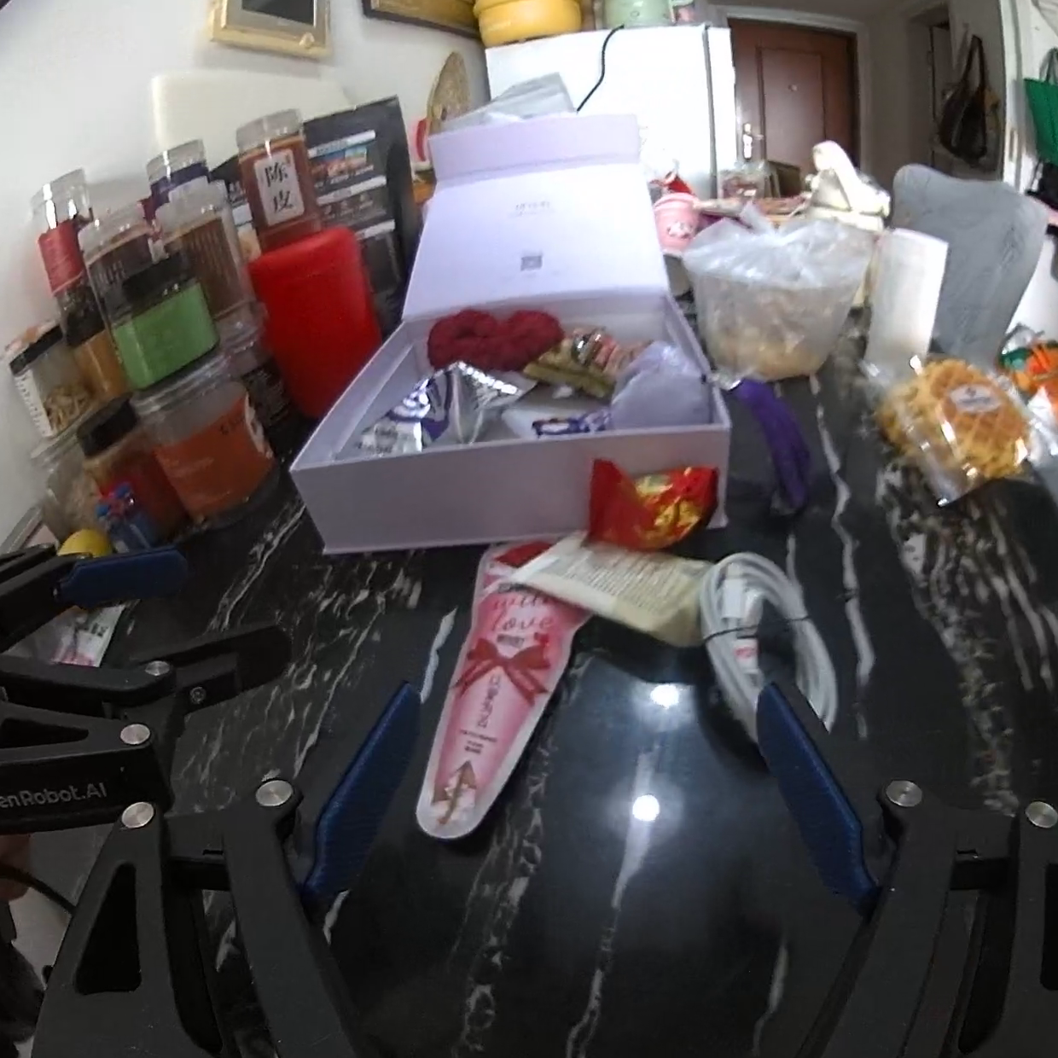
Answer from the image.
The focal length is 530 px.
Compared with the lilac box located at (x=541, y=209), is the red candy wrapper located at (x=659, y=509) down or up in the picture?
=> down
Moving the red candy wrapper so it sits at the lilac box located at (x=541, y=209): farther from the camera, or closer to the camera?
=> farther
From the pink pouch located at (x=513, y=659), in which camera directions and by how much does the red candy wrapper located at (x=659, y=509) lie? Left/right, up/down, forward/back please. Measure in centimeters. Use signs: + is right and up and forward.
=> [6.0, 6.0, 1.7]
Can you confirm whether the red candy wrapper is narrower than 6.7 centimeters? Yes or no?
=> Yes.
